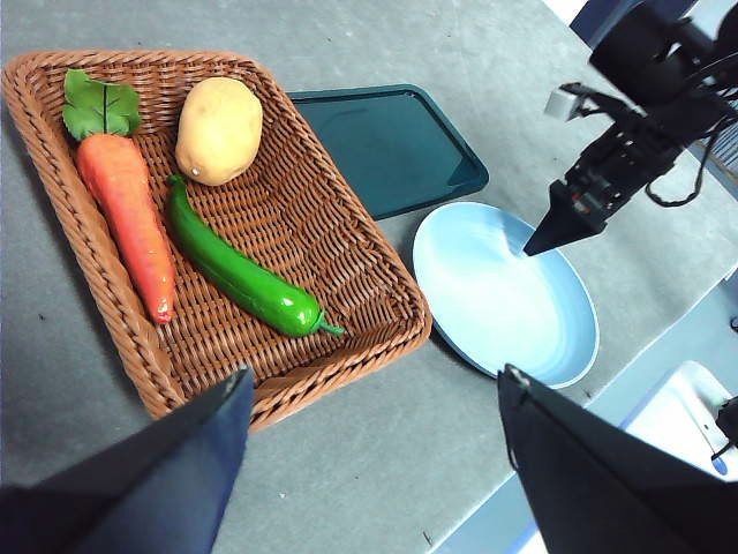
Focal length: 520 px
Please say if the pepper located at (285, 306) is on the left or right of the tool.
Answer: left
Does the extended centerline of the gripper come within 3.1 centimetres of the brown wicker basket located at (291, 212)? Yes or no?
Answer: No.
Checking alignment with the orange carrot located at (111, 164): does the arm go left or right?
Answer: left
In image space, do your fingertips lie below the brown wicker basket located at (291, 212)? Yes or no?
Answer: Yes.
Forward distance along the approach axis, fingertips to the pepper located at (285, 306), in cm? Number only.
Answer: 20
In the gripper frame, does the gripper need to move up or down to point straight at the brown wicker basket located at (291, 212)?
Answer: down
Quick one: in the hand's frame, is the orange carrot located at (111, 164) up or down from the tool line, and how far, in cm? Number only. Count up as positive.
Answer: 2
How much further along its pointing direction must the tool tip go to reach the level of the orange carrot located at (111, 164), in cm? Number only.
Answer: 23
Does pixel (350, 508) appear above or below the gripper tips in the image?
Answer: Below.
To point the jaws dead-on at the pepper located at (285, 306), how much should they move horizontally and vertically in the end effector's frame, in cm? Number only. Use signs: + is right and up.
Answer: [-6, -7]
